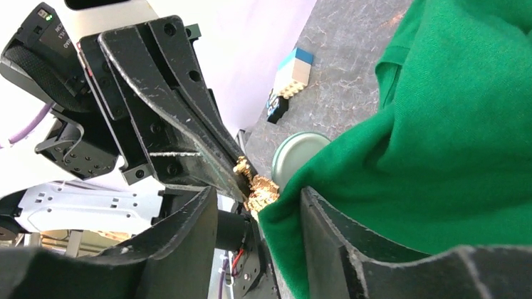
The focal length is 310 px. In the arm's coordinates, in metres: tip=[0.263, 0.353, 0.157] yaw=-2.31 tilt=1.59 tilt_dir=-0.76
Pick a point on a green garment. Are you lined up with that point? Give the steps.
Green garment: pixel (441, 173)
Going straight down, the gripper lands at: (260, 192)
Gap right in the image ≈ 0.048 m
Gap up in the image ≈ 0.008 m
Image right, in the arm's axes = (cos(yaw), sin(yaw)) = (cos(-2.31), sin(-2.31)) = (-0.674, -0.739)
Image up, in the arm's axes = (-sin(yaw), cos(yaw)) = (0.739, -0.674)
Move = gap right * image right + gap up * image up = 0.048 * (-0.674, -0.739) + 0.008 * (0.739, -0.674) = (-0.026, -0.041) m
Target = tip + move = (0.263, 0.353) + (-0.026, -0.041) = (0.237, 0.312) m
Distance to move = sqrt((-0.026)^2 + (-0.041)^2) = 0.049 m
Lined up (within 0.02 m)? 0.049 >= 0.02, so no
